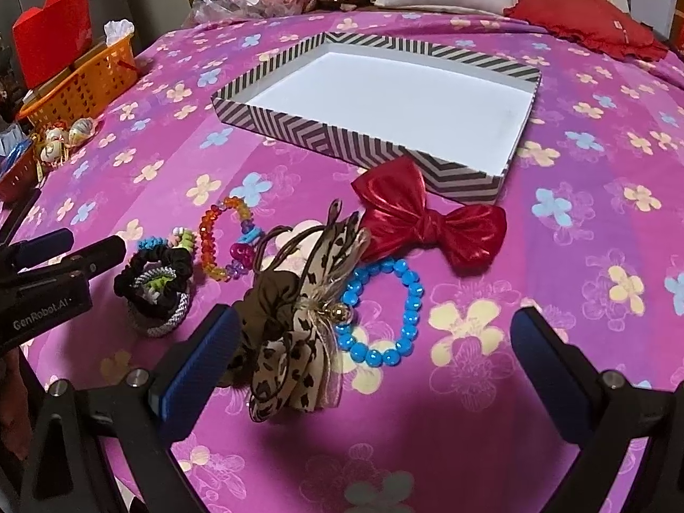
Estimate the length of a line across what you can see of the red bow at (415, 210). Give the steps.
Actual size ≈ 9.8 cm
Opposite edges: (365, 206), (506, 219)
Size in the image = √((506 − 365)² + (219 − 206)²) = 142 px
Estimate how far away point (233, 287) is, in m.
0.20
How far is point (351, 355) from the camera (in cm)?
16.5
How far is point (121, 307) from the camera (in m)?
0.20
